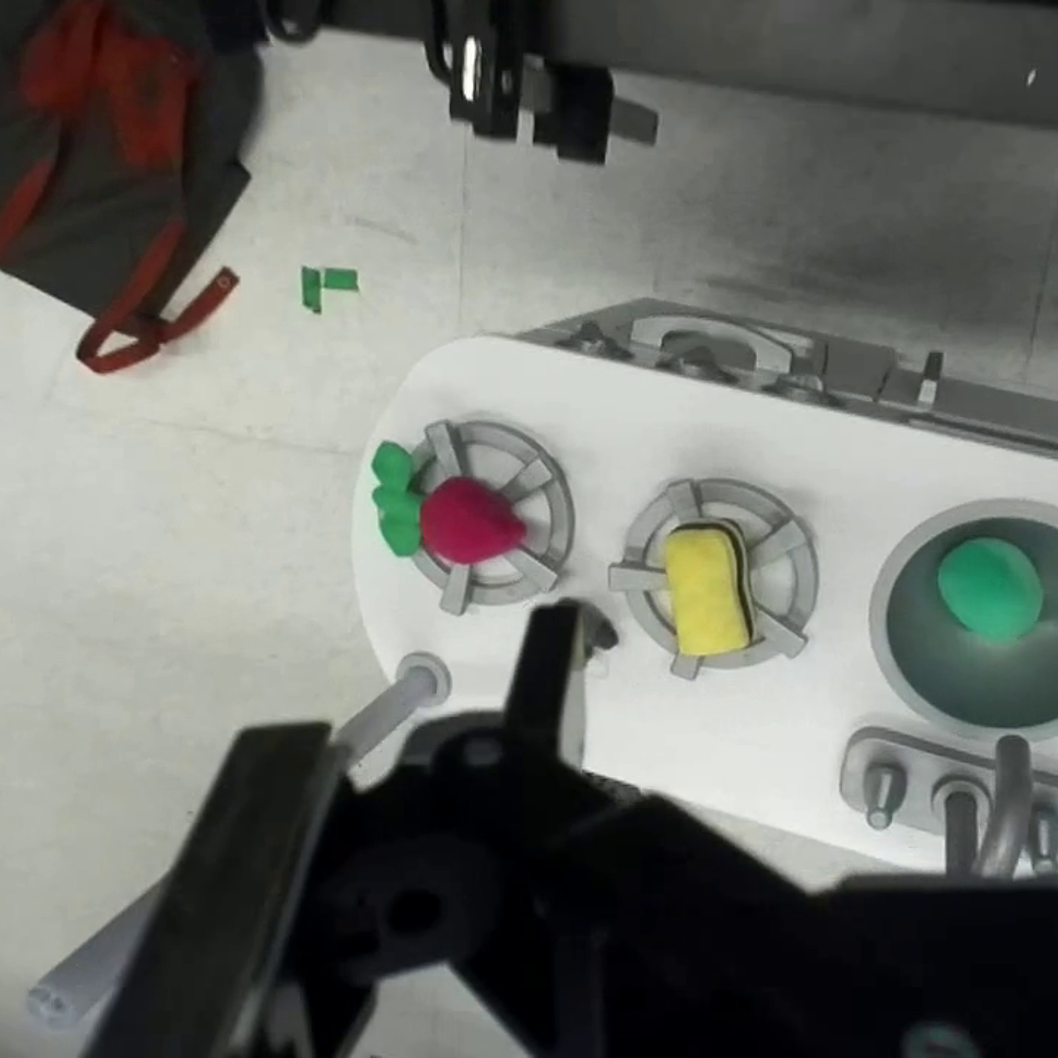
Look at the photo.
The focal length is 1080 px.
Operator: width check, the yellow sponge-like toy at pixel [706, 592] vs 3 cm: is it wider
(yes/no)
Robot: Yes
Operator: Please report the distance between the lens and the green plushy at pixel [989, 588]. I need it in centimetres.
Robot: Its depth is about 67.1 cm.
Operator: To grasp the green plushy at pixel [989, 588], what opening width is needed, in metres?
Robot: Approximately 0.069 m.
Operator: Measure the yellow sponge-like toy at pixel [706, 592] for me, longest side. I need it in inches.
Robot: It's about 3.2 in long.
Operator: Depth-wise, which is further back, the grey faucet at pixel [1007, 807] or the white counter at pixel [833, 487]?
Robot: the white counter
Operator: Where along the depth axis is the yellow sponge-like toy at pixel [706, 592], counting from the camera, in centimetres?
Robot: 65.9 cm or so.
